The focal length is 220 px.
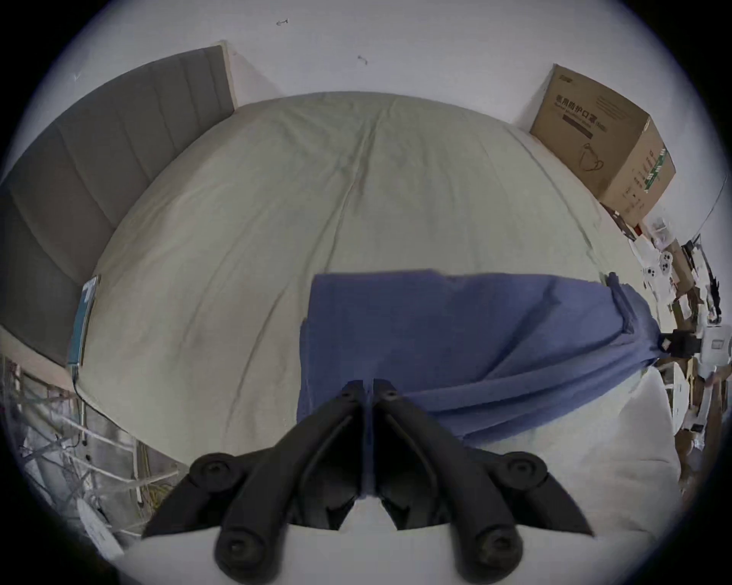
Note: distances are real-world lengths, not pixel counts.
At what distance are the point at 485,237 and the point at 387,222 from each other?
0.13m

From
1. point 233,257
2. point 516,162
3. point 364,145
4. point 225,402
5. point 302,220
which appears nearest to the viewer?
point 225,402

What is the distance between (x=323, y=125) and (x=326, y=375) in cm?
53.3

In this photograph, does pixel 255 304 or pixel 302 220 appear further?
pixel 302 220

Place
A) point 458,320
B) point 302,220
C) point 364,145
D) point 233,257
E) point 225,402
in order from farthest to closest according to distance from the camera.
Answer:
point 364,145
point 302,220
point 233,257
point 458,320
point 225,402

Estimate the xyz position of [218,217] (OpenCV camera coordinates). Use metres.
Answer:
(-0.206, -0.106, 0.244)

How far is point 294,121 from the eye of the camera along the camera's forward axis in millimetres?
430

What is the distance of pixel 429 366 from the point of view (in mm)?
166

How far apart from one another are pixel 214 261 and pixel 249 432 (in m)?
0.19

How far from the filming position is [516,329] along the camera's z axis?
181 mm

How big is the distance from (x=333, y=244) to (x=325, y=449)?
19.6 cm

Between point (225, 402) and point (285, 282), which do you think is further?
point (285, 282)

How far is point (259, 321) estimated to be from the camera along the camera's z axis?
0.587 feet

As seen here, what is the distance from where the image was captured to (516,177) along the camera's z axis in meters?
0.36

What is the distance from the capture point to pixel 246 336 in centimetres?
17.1

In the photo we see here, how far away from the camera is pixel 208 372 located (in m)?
0.15

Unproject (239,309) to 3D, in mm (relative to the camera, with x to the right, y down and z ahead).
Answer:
(-120, 15, 183)

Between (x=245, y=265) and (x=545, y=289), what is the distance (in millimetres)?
344

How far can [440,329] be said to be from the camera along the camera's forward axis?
0.596 ft

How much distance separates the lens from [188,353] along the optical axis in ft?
0.51

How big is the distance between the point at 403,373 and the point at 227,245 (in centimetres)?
23.6

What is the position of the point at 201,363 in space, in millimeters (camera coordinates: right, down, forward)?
(-151, 64, 154)

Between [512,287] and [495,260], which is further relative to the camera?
[495,260]
